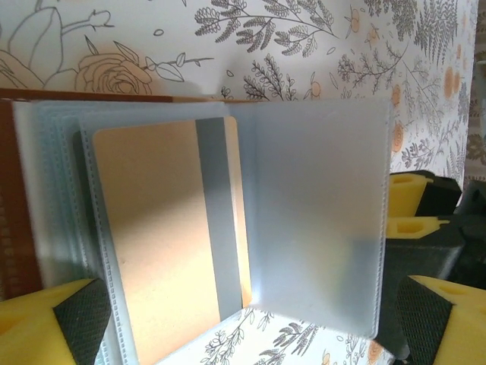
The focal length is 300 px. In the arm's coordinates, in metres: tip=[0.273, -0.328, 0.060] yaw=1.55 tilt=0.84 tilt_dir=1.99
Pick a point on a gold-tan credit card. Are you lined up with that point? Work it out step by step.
Gold-tan credit card: pixel (152, 236)
Spot straight below the gripper: (210, 272)
Error right in the image ~ -0.021 m
Error up in the image ~ 0.019 m
Image right, in the arm's axes = (cos(yaw), sin(yaw)) = (cos(1.55), sin(1.55)) = (0.021, 1.000)
Image up, in the arm's axes = (-sin(yaw), cos(yaw)) = (-1.000, 0.021)
Move = error right * image right + error up * image up = -0.021 * (0.021, 1.000) + 0.019 * (-1.000, 0.021) = (-0.019, -0.021) m
Goal = tip + move = (0.273, -0.328) + (-0.019, -0.021) = (0.254, -0.349) m
Distance to move = sqrt((-0.019)**2 + (-0.021)**2) = 0.028 m
Lined up (within 0.02 m)? 0.028 >= 0.02, so no
